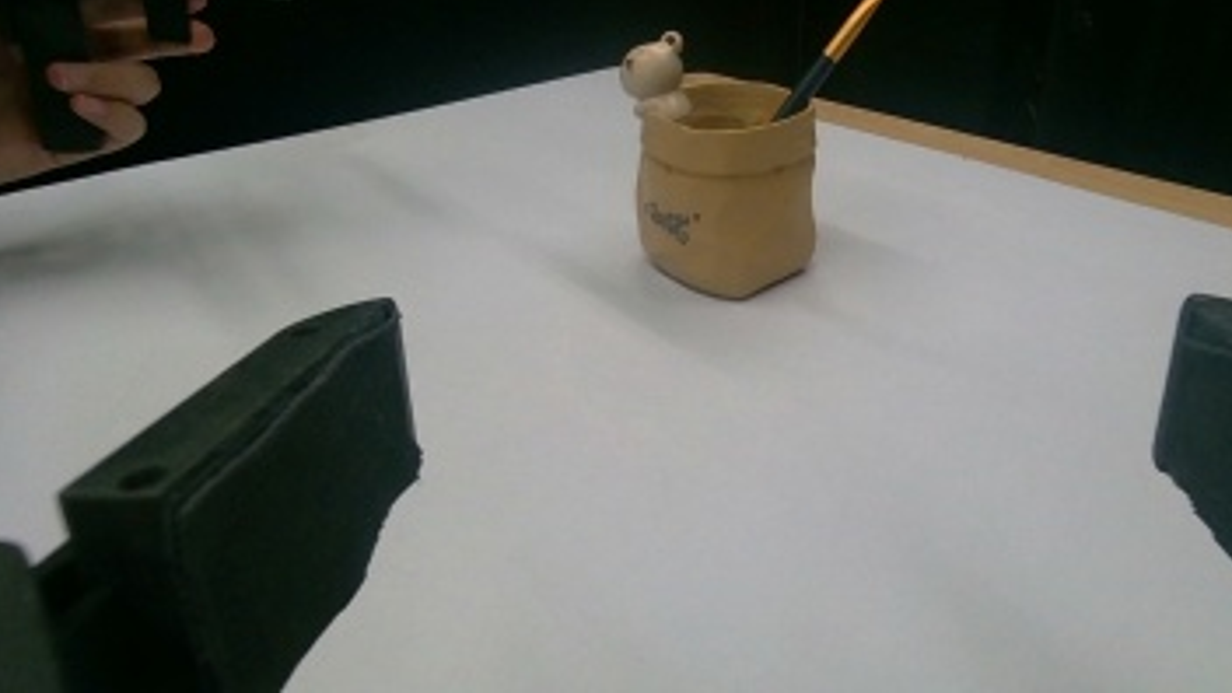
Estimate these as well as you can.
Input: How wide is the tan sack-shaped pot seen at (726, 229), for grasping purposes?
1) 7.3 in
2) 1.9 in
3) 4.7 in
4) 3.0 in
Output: 4
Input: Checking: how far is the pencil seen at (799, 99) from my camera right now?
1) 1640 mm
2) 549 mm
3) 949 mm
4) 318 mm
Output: 4
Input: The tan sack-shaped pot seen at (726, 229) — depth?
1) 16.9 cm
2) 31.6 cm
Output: 2
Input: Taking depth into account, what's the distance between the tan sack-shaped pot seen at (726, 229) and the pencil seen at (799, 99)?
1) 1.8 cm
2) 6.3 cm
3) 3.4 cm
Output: 2
